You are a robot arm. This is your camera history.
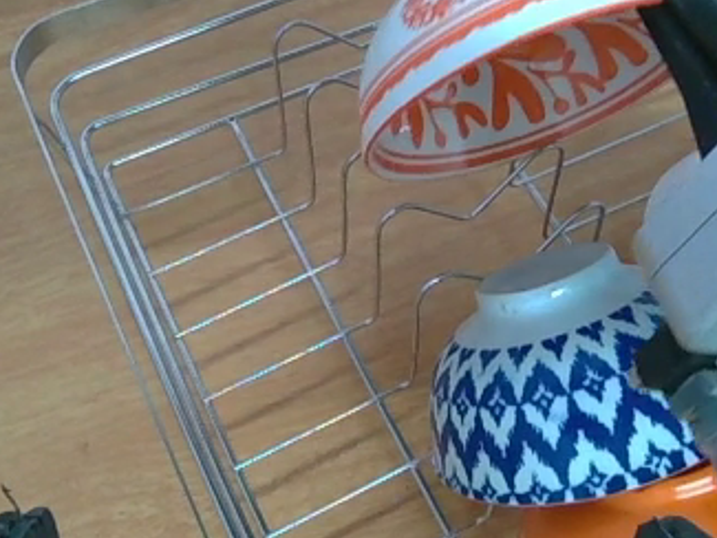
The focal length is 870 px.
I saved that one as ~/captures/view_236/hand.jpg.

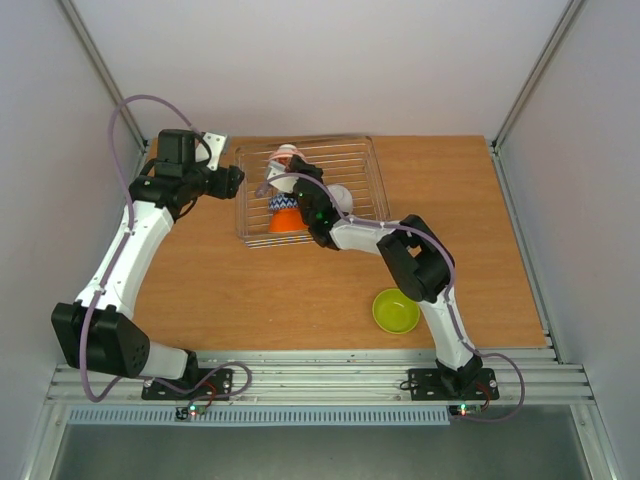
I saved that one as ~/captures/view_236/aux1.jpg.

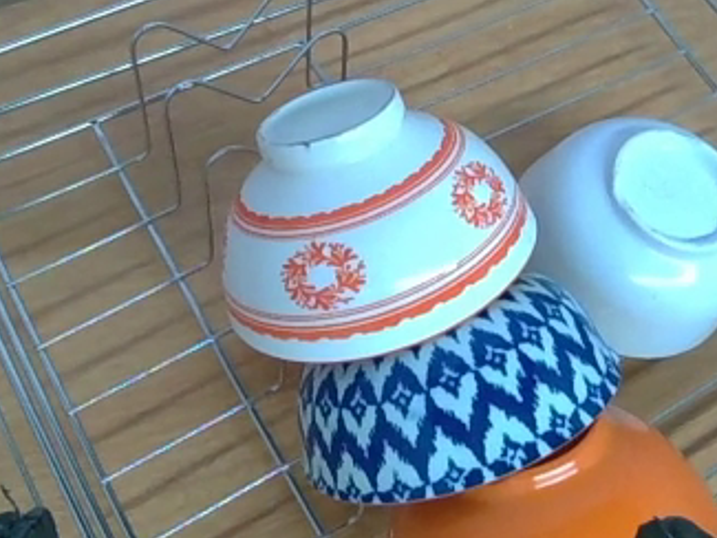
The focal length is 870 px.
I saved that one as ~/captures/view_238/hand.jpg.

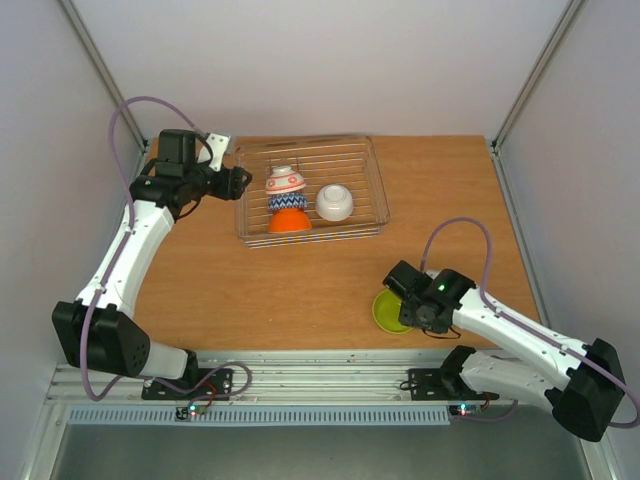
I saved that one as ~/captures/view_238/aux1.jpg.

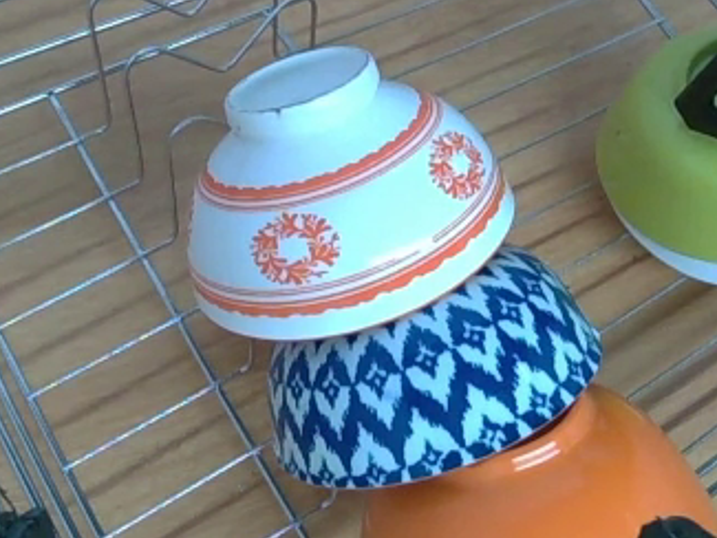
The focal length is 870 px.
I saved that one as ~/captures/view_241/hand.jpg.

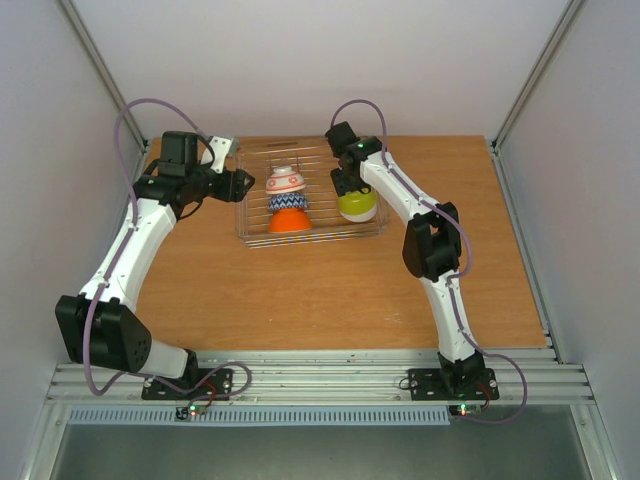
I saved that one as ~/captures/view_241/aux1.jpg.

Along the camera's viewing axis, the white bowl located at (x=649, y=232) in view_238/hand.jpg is 34.6 centimetres out.
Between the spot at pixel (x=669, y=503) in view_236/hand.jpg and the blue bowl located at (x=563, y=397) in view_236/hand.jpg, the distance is 4.1 centimetres.
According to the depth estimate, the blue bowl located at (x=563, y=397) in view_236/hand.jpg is 26.0 centimetres from the camera.
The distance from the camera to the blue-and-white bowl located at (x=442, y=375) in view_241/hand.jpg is 24.5 centimetres.
